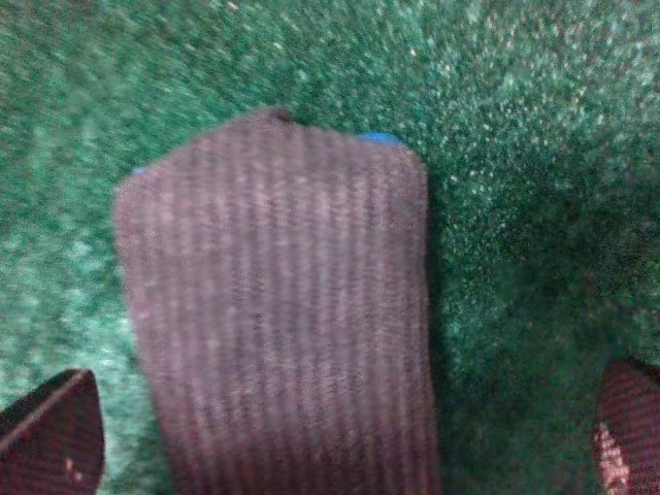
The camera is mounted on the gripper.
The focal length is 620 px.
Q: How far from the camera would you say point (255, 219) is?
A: 4.0 inches
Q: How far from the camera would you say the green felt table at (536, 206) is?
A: 5.2 inches
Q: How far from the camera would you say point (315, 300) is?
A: 4.2 inches
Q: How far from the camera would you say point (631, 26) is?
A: 4.8 inches
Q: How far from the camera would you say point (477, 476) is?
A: 6.1 inches
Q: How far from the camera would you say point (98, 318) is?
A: 5.5 inches
